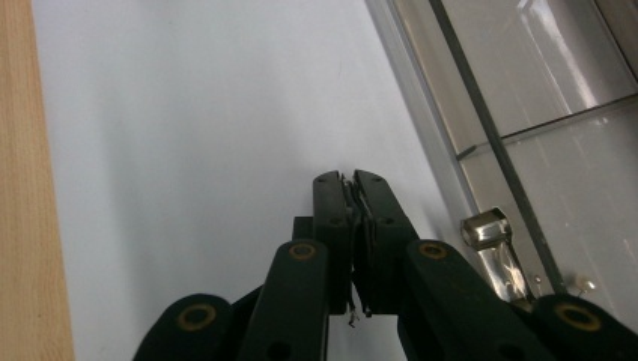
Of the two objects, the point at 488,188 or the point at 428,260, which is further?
the point at 488,188

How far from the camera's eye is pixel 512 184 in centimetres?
11.0

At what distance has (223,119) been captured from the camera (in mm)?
121

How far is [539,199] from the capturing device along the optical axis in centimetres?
10.8

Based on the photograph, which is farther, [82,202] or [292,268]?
[82,202]

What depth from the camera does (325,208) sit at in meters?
0.080

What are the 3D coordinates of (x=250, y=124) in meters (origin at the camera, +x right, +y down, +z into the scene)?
(-0.025, -0.020, 0.120)

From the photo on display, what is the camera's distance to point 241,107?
12.1 cm

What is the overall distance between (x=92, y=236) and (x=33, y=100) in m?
0.078

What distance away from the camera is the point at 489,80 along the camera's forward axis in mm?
115

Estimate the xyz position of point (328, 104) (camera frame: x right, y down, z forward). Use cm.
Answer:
(0.4, -2.7, 11.9)

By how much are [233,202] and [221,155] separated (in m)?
0.018

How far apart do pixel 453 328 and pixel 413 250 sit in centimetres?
2.0

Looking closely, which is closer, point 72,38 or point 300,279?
point 300,279

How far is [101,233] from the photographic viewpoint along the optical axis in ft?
0.384

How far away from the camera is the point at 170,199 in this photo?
117 millimetres

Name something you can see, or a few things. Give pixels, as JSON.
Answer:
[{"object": "small clear knob", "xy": [485, 227]}]

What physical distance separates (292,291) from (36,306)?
13.8 centimetres
